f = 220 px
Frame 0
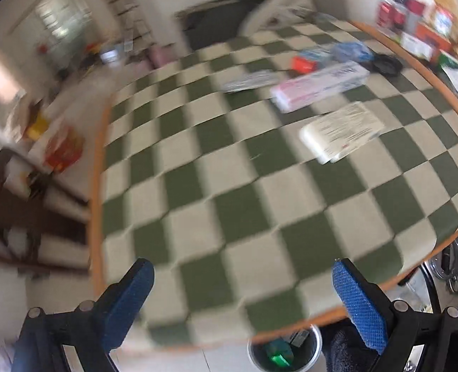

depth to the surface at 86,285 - 1147 mm
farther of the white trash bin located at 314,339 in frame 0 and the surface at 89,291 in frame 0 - The surface at 89,291 in frame 0
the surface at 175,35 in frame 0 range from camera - 1097 mm
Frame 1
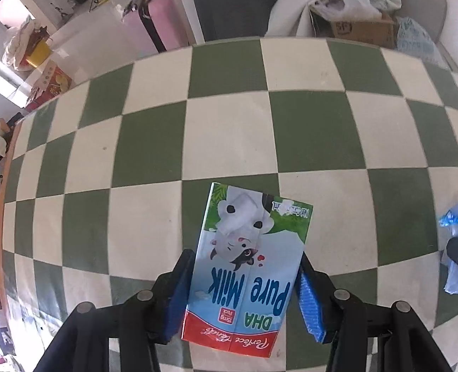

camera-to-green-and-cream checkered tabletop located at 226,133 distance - 177 mm
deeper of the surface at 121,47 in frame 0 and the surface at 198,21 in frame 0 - The surface at 121,47 in frame 0
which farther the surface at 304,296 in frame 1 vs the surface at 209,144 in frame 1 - The surface at 209,144 in frame 1
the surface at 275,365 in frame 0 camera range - 569 mm
